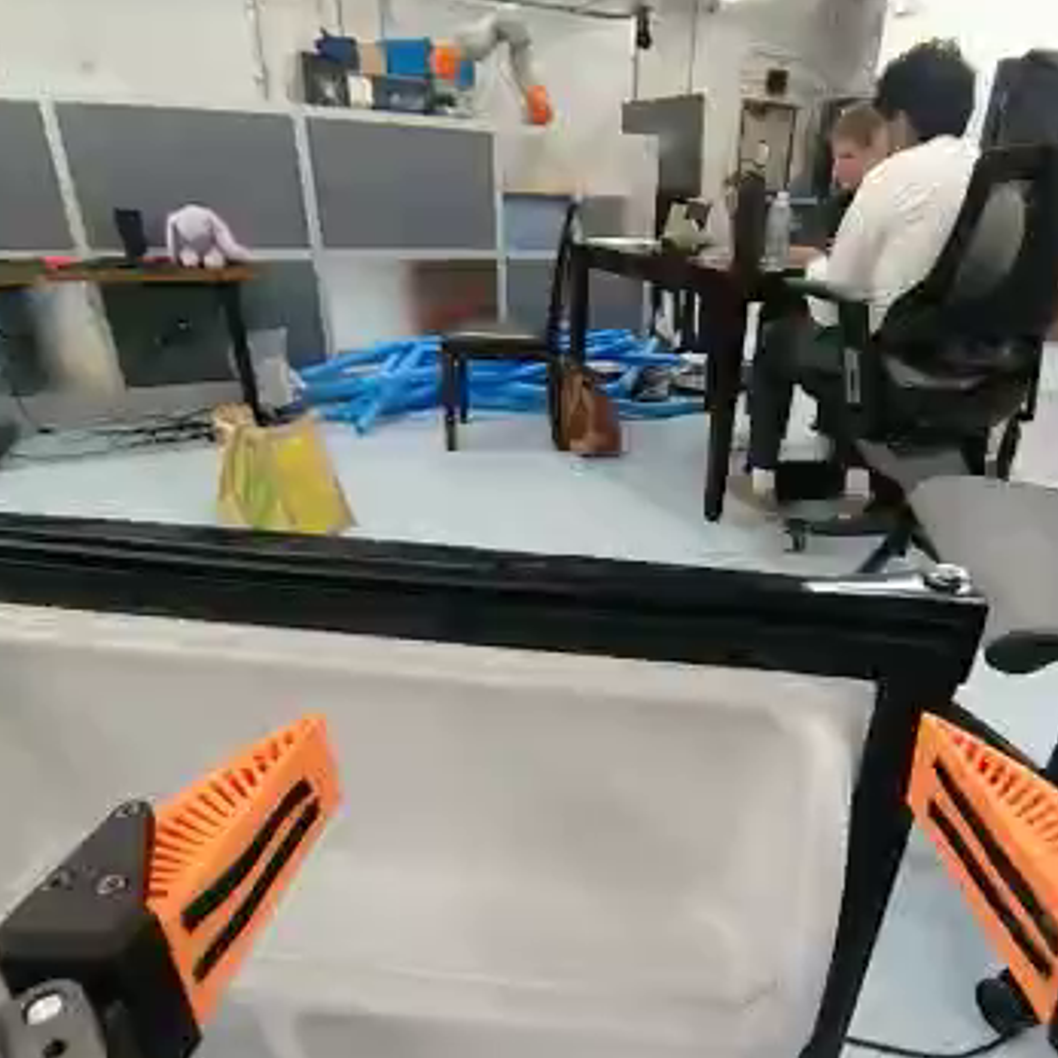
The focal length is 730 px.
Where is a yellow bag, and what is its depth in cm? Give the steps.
Position in the image: (278, 480)
Opposite edges: (221, 469), (333, 469)
Apparent size = 333 - 221 = 112 px
Physical size ≈ 33.3 cm
Distance = focal length × physical size / apparent size = 730 × 33.3 / 112 = 217.0 cm
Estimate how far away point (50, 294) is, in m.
2.732
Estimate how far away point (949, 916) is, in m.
1.096
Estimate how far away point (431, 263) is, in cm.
355.8
